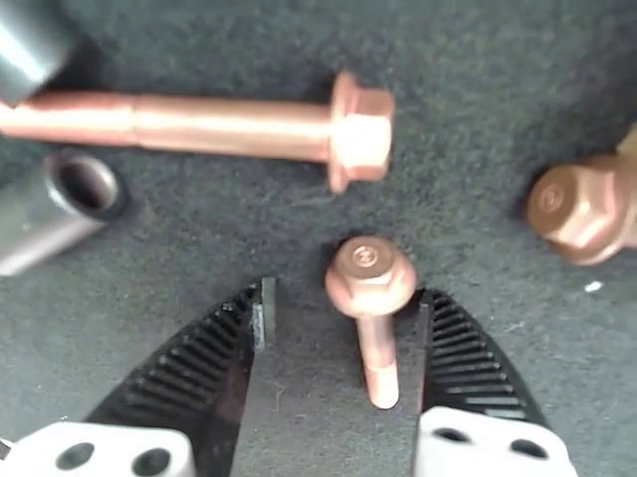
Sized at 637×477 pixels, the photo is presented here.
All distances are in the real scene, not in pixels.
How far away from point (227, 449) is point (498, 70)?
0.308 ft

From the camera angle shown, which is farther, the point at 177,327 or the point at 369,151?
the point at 177,327

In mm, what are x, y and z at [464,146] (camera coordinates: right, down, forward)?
(34, -18, 99)

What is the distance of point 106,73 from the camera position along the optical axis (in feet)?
0.324

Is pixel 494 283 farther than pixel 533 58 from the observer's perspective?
Yes

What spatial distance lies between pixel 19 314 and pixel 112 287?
0.136 ft

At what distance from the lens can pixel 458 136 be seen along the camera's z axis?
0.320ft

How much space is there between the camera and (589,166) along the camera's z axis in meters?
0.089

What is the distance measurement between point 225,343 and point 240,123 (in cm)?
4.9

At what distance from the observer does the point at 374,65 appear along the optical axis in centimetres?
9.1

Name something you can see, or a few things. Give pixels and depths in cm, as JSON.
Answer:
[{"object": "loose sleeve", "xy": [55, 208], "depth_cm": 9.8}, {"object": "black counter", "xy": [479, 59], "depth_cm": 8.8}, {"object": "copper bolt", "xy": [369, 298], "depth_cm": 10.6}]

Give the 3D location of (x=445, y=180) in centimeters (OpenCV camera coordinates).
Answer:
(3.1, -1.1, 10.4)

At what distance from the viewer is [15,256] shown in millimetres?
108

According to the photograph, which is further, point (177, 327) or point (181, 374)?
point (177, 327)

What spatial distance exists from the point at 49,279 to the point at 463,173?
4.92 inches

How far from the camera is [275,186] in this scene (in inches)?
4.33

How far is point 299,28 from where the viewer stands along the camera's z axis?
89 mm

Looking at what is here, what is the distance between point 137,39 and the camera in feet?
0.308
